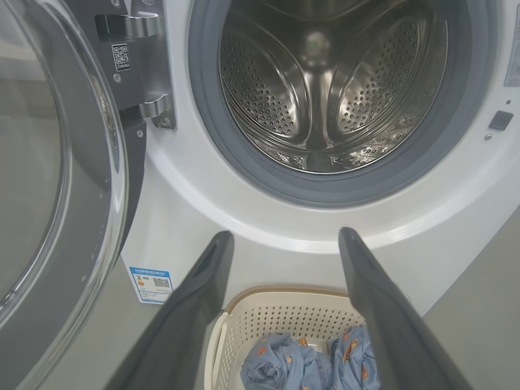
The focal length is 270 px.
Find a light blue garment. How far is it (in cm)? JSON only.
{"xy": [285, 366], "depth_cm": 37.4}
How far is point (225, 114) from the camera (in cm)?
29.8
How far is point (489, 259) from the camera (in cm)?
77.8
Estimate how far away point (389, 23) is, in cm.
50.8
